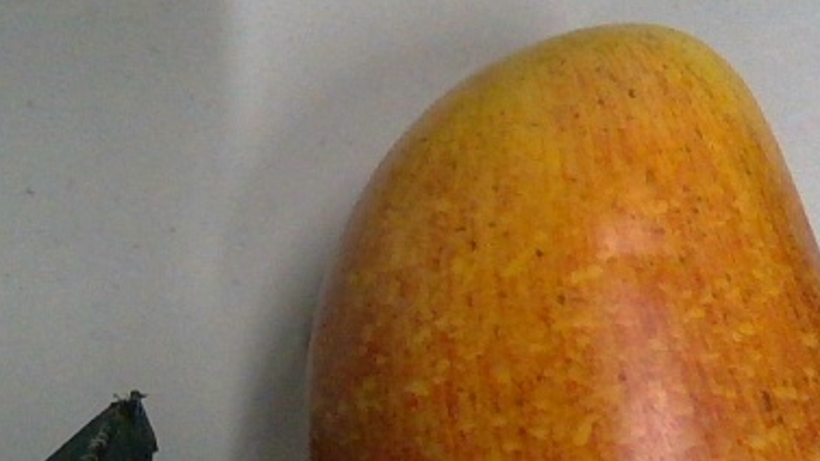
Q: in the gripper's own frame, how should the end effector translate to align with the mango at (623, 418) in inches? 0.2in right / 1.0in up
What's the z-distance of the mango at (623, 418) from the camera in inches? 2.6in
